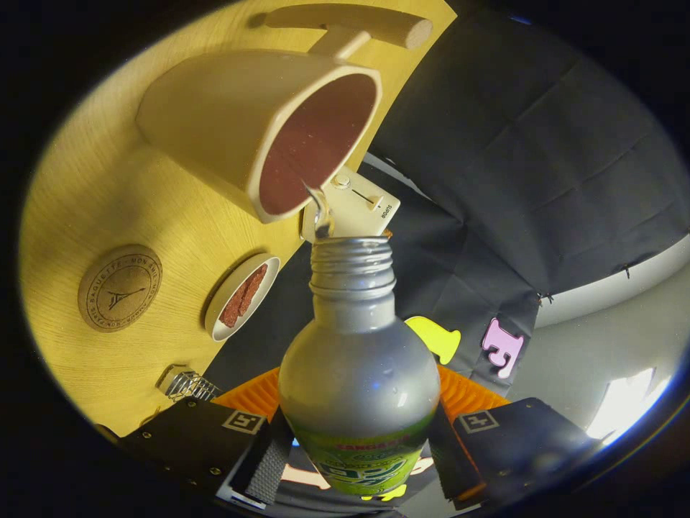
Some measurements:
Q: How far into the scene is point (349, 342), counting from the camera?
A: Close to 76 mm.
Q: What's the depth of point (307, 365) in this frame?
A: Maybe 76 mm.
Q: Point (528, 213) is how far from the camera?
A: 782 mm from the camera.
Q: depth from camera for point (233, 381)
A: 543 mm from the camera.
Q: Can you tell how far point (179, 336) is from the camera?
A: 247 mm.
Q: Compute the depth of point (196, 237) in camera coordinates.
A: 191 mm.
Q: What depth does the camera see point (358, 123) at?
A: Point (358, 123) sits about 89 mm away.
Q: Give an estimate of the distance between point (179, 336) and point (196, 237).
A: They're about 176 mm apart.
